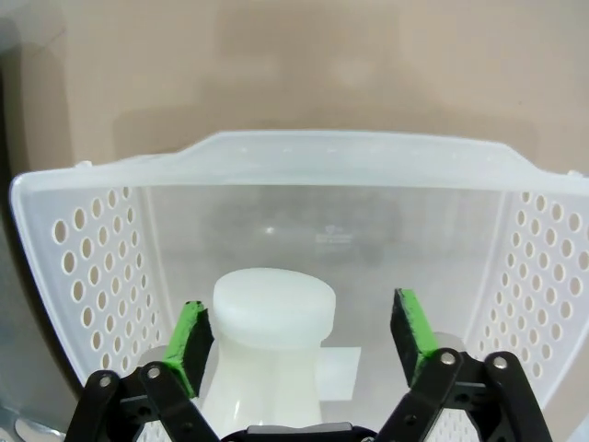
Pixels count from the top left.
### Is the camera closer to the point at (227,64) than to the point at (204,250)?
Yes

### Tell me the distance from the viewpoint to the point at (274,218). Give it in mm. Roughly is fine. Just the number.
158

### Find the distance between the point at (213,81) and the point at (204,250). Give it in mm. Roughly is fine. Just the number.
82

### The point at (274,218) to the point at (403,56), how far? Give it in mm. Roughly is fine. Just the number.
97

